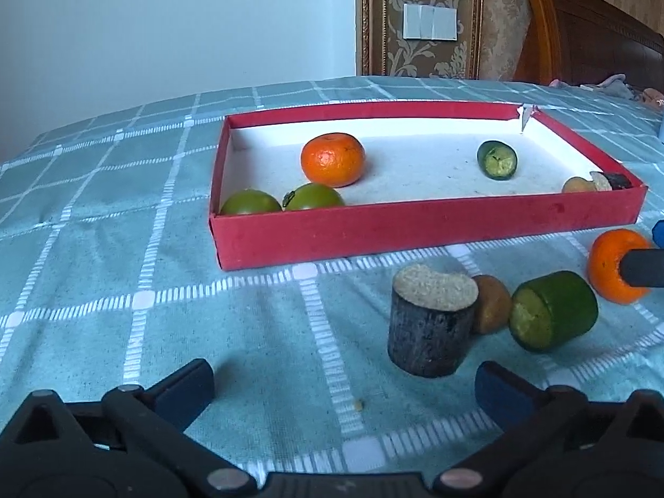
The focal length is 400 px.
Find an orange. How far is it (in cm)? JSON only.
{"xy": [334, 158], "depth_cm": 26.0}
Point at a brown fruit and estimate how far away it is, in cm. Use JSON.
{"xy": [494, 297], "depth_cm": 16.6}
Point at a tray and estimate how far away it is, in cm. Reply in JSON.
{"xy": [423, 165], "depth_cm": 31.7}
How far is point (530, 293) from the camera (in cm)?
16.0
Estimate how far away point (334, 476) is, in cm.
6.2
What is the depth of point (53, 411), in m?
0.07
